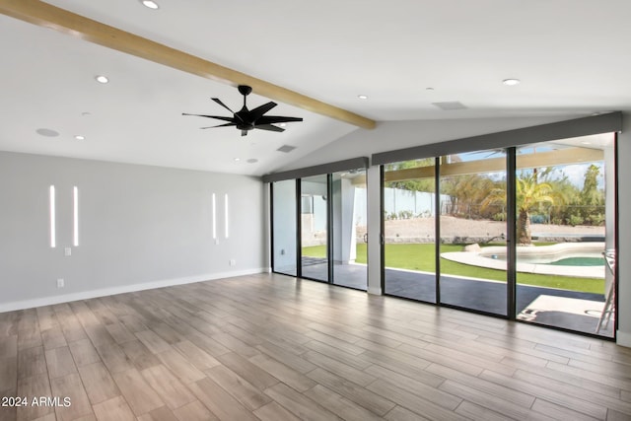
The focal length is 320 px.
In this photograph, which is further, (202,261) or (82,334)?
(202,261)

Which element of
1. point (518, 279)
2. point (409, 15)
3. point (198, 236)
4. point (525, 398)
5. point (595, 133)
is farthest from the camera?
point (198, 236)

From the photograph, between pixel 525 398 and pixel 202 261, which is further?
pixel 202 261

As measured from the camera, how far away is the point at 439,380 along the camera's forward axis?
9.12ft

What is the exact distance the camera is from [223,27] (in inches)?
101

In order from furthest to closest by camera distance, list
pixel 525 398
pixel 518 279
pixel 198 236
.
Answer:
pixel 198 236, pixel 518 279, pixel 525 398

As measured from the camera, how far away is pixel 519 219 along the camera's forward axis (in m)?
4.32

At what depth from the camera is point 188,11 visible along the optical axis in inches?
92.8

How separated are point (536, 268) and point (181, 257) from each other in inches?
257

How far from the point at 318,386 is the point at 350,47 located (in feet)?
9.57

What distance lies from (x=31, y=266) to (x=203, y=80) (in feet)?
14.4

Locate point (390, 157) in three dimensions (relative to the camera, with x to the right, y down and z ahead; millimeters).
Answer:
(1314, -927, 5492)

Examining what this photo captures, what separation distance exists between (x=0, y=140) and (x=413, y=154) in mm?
6320

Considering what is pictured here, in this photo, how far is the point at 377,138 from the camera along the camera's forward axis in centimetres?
579

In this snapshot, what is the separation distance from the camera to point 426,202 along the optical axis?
17.6 feet

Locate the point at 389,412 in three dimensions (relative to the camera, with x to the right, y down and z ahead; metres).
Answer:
(0.55, 1.50, 2.34)

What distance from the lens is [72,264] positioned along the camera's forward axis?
5.57 meters

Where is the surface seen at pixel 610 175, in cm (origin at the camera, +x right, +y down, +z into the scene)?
(349, -42, 372)

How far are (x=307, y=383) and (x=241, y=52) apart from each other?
313cm

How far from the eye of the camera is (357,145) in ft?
20.1

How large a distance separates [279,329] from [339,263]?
3.39m

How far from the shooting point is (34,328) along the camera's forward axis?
13.8 feet

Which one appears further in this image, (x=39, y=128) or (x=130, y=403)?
(x=39, y=128)
